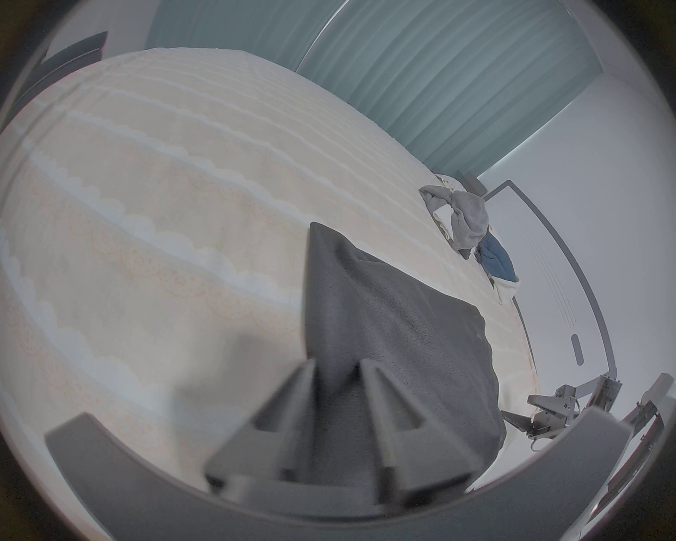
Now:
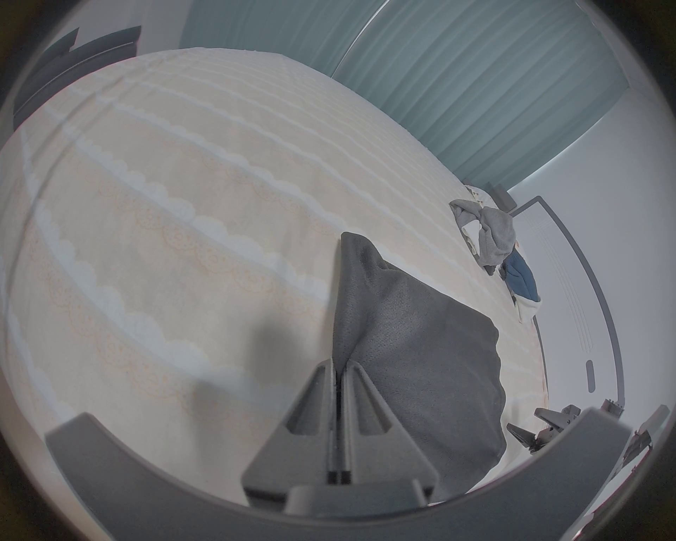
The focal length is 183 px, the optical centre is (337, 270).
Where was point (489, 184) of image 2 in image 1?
[459, 172]
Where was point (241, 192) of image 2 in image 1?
[176, 185]
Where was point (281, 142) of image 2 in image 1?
[228, 131]
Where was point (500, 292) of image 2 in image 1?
[477, 275]
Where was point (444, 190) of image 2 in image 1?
[413, 177]
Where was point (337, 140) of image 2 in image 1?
[294, 128]
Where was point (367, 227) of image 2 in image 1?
[325, 214]
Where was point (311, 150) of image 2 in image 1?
[262, 138]
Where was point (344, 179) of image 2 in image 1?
[298, 165]
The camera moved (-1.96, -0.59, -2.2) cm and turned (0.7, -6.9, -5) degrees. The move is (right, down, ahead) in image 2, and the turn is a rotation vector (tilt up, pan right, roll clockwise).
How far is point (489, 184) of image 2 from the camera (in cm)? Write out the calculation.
Match in image 1: (459, 172)
Lens distortion: too large to triangulate
Depth by eye ≈ 126.1 cm
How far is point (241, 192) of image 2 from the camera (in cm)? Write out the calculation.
Match in image 1: (176, 185)
Lens distortion: too large to triangulate
Depth by eye ≈ 13.5 cm
